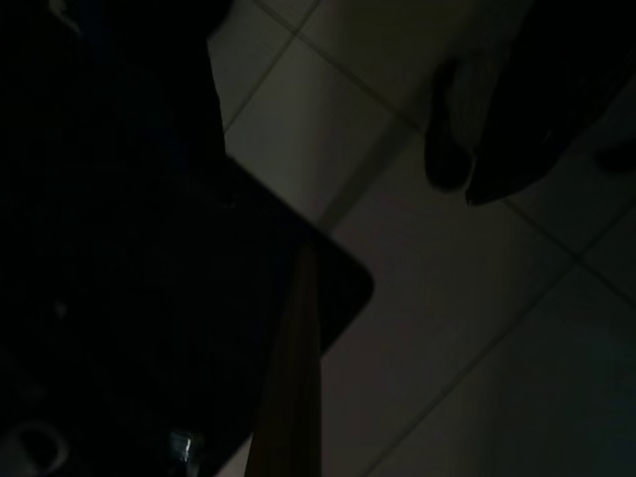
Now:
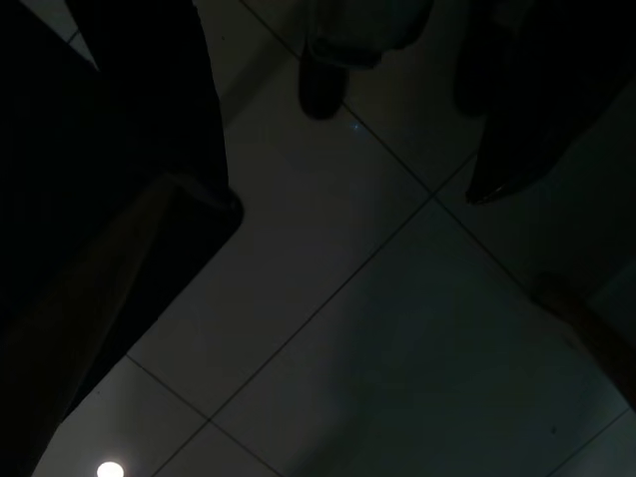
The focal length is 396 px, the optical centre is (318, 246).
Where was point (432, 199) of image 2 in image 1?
[586, 276]
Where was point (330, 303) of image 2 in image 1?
[473, 387]
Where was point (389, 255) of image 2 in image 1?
[539, 337]
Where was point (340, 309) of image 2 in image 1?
[484, 394]
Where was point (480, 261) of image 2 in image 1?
out of view
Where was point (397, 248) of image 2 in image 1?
[548, 330]
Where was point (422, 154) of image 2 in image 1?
[571, 229]
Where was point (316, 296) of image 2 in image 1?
[456, 379]
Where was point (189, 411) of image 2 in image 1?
out of view
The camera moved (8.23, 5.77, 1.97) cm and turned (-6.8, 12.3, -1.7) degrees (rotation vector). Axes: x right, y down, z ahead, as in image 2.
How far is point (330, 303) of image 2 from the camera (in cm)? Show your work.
Same point in image 1: (473, 387)
Lens distortion: small
With the camera's turn undone = (473, 387) rotated by (6.8, -12.3, 1.7) degrees = (375, 333)
Shift in x = 375 - 330 = 45 px
Pixels from centre = 375 - 318 = 57 px
Depth = (focal length × move right - pixels from centre × move ahead) / shift = (396 × 8.23 - 57 × 1.97) / 45 = (3259.08 - 112.29) / 45 = 3146.79 / 45 = 69.9 cm
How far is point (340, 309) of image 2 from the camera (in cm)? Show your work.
Same point in image 1: (484, 394)
Lens distortion: small
With the camera's turn undone = (484, 394) rotated by (6.8, -12.3, 1.7) degrees = (384, 338)
Shift in x = 384 - 340 = 44 px
Pixels from centre = 384 - 318 = 66 px
Depth = (focal length × move right - pixels from centre × move ahead) / shift = (396 × 8.23 - 66 × 1.97) / 44 = (3259.08 - 130.02) / 44 = 3129.06 / 44 = 71.1 cm
